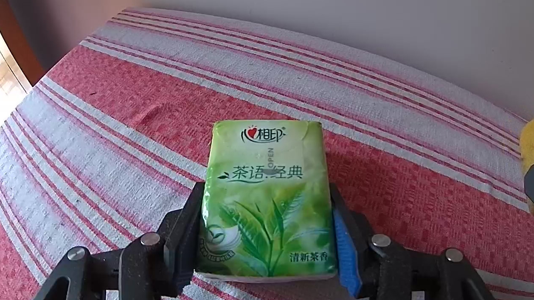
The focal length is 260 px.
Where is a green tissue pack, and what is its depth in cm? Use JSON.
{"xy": [266, 204], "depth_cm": 9.2}
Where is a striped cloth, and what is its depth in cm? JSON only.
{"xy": [103, 148], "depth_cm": 14.7}
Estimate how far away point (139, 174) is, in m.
0.14
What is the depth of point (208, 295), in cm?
9.7
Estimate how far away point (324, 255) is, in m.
0.08
